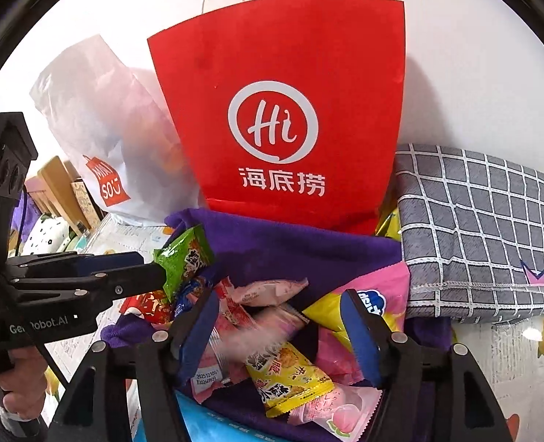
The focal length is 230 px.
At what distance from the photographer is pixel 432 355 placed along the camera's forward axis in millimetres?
58

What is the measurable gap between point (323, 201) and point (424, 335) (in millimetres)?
174

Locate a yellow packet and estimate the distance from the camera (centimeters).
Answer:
(290,379), 14.1 centimeters

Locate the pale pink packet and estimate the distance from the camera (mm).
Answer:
(268, 290), 203 mm

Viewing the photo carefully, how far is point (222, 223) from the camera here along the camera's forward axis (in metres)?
0.29

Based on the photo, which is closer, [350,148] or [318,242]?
[350,148]

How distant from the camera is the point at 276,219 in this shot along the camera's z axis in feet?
0.91

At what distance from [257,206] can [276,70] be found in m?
0.16

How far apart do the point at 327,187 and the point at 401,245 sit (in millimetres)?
101

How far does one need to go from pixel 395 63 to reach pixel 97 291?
0.24 metres

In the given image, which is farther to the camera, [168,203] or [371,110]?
[168,203]

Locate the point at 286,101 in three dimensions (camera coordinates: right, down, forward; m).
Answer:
(0.011, -0.099, 0.168)

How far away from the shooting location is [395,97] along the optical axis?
13.7 centimetres

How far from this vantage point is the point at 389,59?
117 mm

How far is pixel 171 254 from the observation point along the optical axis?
218mm

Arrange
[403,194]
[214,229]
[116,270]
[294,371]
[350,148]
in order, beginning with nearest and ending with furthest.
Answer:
[116,270] → [294,371] → [350,148] → [403,194] → [214,229]

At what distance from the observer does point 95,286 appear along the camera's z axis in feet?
0.28

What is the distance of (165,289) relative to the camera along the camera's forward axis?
21.6 centimetres

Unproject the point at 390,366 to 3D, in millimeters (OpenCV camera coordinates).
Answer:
(42, 51, 59)
